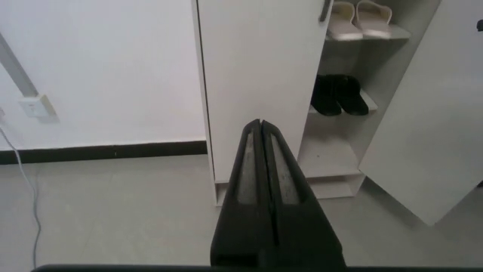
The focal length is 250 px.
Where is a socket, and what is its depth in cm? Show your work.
Position in the image: (35, 105)
Edge pixels: (24, 109), (50, 104)
Apparent size = sqrt((50 - 24)**2 + (109 - 104)**2) = 26 px
True size ~ 9.0 cm
Depth = focal length * true size / apparent size = 250 * 9.0 / 26 = 86.5 cm
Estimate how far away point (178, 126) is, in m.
1.005
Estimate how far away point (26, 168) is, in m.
1.031
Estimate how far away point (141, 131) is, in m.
1.001
